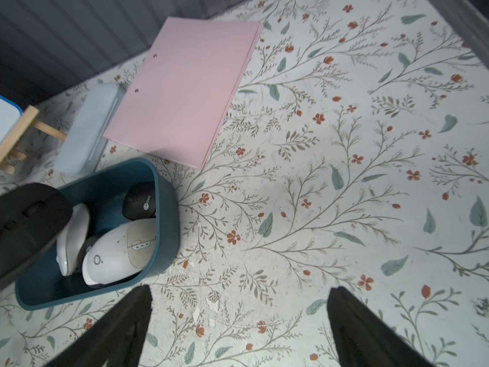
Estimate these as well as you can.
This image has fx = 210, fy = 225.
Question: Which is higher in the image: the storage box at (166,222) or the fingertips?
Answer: In the image, the storage box at (166,222) appears higher than the fingertips.

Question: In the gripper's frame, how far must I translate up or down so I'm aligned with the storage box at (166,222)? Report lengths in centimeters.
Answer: It's 8.3 centimeters down.

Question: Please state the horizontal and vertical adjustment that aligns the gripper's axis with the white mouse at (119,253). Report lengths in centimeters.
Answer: It's 15.6 centimeters left and 10.7 centimeters down in the gripper's frame.

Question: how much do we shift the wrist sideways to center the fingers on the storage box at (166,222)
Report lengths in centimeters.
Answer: Estimate: 10.2 centimeters left.

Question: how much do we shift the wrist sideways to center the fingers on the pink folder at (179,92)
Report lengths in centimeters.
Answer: Estimate: 12.7 centimeters left.

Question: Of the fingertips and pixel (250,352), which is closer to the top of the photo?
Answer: The fingertips are nearer the top of the photo than pixel (250,352).

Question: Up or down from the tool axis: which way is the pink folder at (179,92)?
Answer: It's up in the gripper's frame.

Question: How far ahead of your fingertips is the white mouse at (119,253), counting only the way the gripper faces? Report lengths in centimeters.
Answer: Something like 13.0 centimeters.

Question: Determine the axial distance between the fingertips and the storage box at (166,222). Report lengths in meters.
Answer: Approx. 0.159 meters.

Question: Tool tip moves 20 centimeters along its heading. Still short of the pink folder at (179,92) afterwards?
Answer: yes

